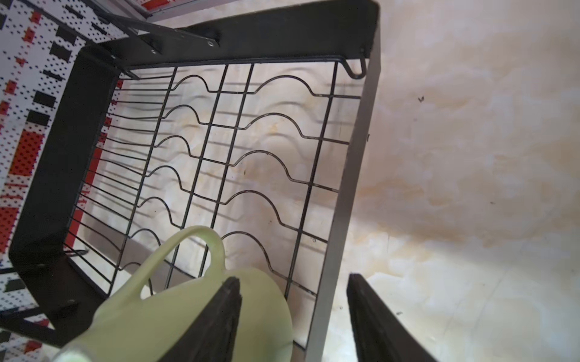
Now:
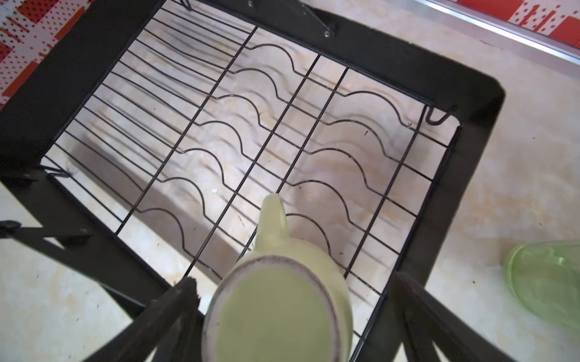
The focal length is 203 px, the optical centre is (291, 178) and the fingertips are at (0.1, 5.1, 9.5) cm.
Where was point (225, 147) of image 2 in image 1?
[176, 185]
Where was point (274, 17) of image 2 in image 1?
[181, 50]
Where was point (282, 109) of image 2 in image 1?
[205, 132]
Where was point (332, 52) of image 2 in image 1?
[234, 56]
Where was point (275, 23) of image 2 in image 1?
[184, 56]
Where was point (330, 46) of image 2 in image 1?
[229, 52]
